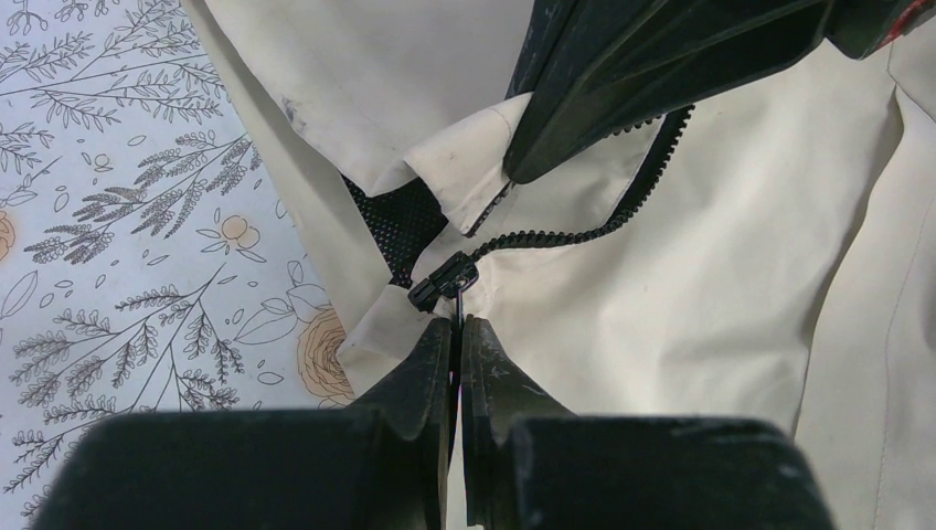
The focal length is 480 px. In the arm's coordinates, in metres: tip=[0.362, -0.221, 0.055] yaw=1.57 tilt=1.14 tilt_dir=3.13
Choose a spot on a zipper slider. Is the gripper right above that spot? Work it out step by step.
Zipper slider: at (440, 285)
Going straight down, the gripper lands at: (462, 343)
Gap right in the image ~ -0.006 m
Gap up in the image ~ 0.010 m
Image right, in the arm's axes = (cos(yaw), sin(yaw)) = (cos(1.57), sin(1.57)) = (0.001, 1.000)
Image up, in the arm's axes = (-sin(yaw), cos(yaw)) = (-1.000, 0.001)
Move = gap right * image right + gap up * image up = -0.006 * (0.001, 1.000) + 0.010 * (-1.000, 0.001) = (-0.010, -0.006) m
New position = tip + move = (0.362, -0.221) + (-0.010, -0.006) = (0.352, -0.227) m
Length of the move = sqrt((-0.010)**2 + (-0.006)**2) = 0.012 m
Lined up (within 0.02 m)? 0.012 < 0.02, so yes
